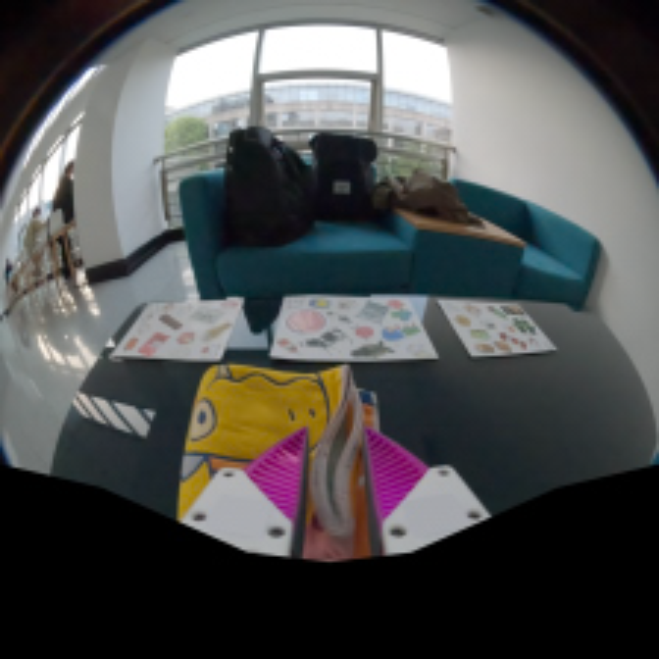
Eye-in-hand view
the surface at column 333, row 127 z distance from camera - 204 centimeters
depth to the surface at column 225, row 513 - 7 centimeters
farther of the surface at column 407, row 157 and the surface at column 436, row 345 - the surface at column 407, row 157
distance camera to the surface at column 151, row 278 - 170 centimeters
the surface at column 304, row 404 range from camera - 22 centimeters
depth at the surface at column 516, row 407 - 24 centimeters
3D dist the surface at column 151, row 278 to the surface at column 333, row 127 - 225 centimeters
